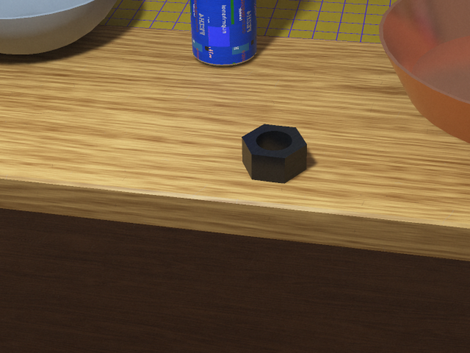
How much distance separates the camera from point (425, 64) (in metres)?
0.715

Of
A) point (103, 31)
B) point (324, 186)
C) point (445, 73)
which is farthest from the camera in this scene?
point (103, 31)

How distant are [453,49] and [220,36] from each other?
192 mm

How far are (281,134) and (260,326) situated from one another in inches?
33.48

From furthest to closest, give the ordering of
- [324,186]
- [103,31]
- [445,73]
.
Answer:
1. [103,31]
2. [445,73]
3. [324,186]

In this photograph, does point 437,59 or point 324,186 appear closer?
point 324,186

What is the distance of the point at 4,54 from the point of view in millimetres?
755

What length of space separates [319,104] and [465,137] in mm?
113

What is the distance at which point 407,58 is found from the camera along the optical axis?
706mm

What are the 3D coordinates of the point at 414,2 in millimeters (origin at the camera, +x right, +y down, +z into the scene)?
(145, -141, 728)

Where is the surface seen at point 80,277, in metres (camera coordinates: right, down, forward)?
(-0.262, 0.171, 1.523)

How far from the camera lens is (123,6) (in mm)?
829

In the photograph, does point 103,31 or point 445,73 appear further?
point 103,31

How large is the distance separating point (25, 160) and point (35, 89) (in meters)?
0.101

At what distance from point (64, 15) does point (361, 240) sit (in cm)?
29.6

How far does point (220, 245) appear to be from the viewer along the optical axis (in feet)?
5.196

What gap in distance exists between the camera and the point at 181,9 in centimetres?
82.1

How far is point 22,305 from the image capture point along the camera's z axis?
4.823 feet

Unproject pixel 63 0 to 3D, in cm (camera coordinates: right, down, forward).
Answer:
(-15.6, -16.0, 82.0)

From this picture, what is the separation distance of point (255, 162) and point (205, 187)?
1.45 inches

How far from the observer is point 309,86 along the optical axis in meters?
0.699

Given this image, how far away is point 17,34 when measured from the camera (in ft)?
2.289

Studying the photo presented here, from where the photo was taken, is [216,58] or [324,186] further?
[216,58]
